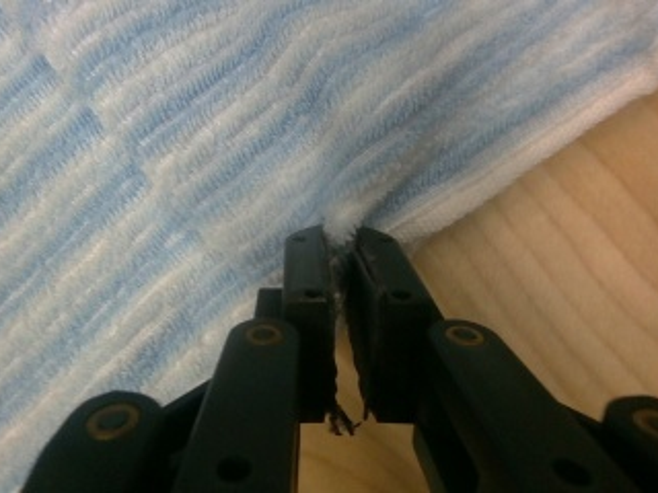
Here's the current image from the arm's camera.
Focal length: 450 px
Along the camera's viewing axis, how much farther is the spot at (622, 274) than the spot at (144, 50) (cm)? A rough figure will do.
2 centimetres.
Tell me the distance from the viewpoint to the spot at (393, 202). [cm] A rough figure will do.
10 centimetres.
Depth-wise, the spot at (476, 411) or the spot at (480, 300): which comes first?
The spot at (476, 411).
How far off is the spot at (476, 411) from the spot at (188, 116) (cm)? A rough figure will do.
8 centimetres.
Along the viewing direction, how far away is the spot at (188, 116) (cm)? A rough figure will do.
10 centimetres.
